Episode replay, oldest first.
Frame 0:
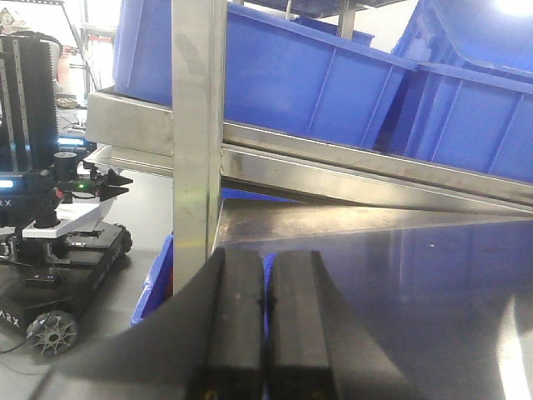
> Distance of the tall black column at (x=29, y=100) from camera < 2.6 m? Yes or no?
yes
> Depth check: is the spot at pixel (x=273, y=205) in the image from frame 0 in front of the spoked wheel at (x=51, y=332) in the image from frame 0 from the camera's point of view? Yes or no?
yes
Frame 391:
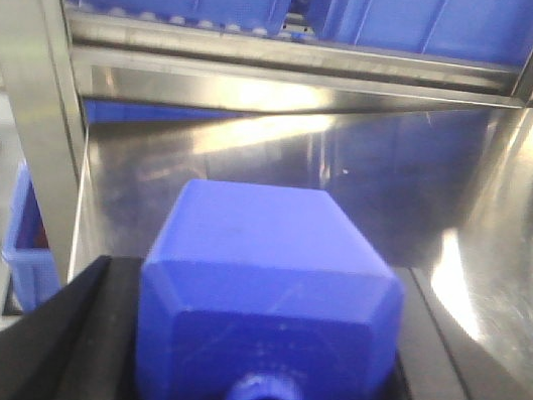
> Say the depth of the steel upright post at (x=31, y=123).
0.497 m
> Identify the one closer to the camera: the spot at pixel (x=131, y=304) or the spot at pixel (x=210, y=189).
the spot at pixel (x=131, y=304)
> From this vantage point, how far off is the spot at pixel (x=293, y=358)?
0.076 m
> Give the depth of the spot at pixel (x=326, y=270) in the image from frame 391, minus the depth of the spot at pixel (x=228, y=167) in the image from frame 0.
-0.488 m
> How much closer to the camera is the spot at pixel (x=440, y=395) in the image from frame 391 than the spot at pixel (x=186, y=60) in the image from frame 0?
0.431 m
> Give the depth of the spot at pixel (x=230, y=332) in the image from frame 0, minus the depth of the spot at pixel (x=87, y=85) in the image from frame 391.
-0.418 m
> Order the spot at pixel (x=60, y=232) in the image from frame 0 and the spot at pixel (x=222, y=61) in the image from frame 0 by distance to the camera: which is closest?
the spot at pixel (x=222, y=61) in the image from frame 0
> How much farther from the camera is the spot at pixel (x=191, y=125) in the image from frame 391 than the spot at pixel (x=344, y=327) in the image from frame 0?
0.458 m
